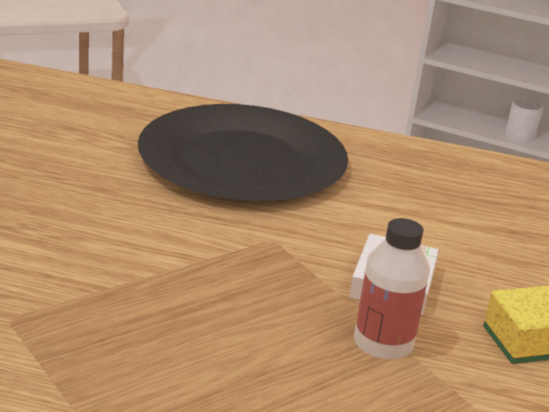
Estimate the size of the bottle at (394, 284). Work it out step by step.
Real size ≈ 12.4 cm
Opposite edges: (380, 357), (407, 219)
Size in the image = √((407 − 380)² + (357 − 219)²) = 141 px
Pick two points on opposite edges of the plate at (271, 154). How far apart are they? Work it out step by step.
Real size ≈ 24.1 cm
Opposite edges: (137, 142), (347, 161)
Size in the image = √((347 − 137)² + (161 − 142)²) = 211 px
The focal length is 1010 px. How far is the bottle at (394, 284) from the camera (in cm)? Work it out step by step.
Distance = focal length × real size / size in the image = 1010 × 12.4 / 141 = 88.8 cm
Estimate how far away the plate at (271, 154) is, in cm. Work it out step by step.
Distance = focal length × real size / size in the image = 1010 × 24.1 / 211 = 115.4 cm
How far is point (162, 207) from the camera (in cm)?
106.1
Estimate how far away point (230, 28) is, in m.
3.734
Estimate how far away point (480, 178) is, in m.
1.193
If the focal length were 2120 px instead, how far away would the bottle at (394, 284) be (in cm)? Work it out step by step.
Distance = focal length × real size / size in the image = 2120 × 12.4 / 141 = 186.4 cm
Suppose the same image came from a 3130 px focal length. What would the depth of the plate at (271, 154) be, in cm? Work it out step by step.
Distance = focal length × real size / size in the image = 3130 × 24.1 / 211 = 357.5 cm
